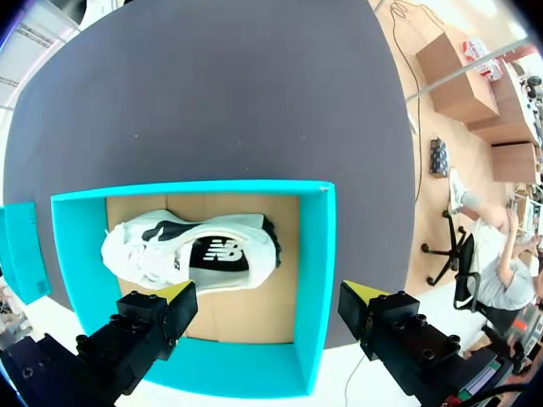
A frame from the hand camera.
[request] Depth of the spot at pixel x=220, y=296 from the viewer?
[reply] Approx. 307 mm.
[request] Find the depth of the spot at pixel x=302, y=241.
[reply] Approx. 295 mm.
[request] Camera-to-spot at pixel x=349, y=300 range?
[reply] Approx. 92 mm.
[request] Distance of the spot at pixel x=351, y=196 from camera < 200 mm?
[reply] No.
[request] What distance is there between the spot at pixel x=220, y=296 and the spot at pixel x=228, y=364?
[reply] Approx. 128 mm.
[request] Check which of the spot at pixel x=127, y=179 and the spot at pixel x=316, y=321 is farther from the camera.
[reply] The spot at pixel x=127, y=179.
